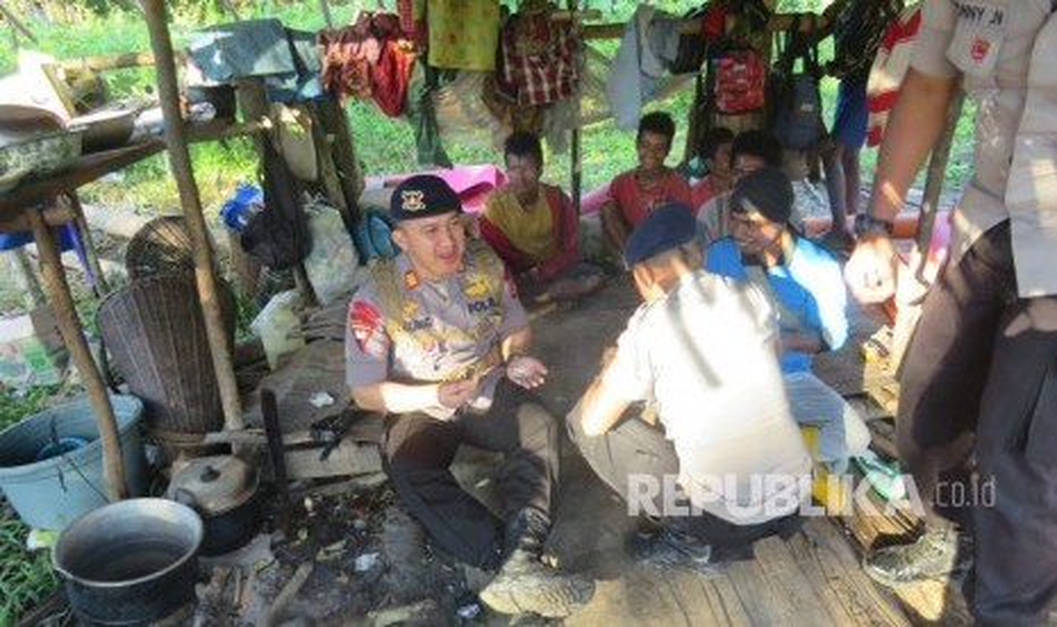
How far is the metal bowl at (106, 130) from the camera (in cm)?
327.9
